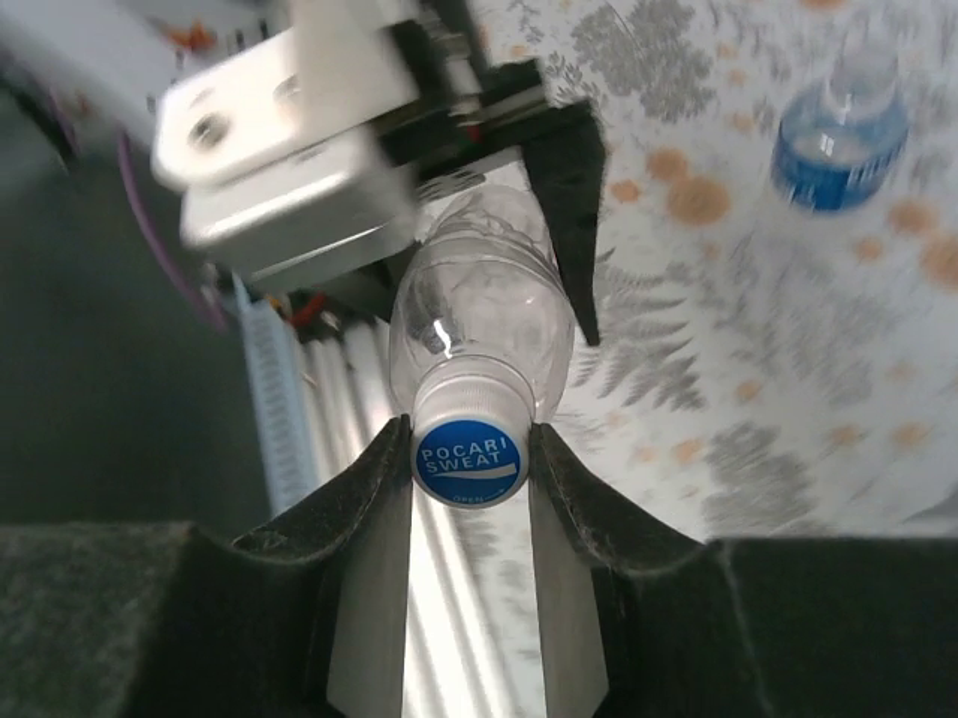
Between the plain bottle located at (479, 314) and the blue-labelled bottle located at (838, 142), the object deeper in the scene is the blue-labelled bottle.
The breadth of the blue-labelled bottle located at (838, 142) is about 6.3 cm.
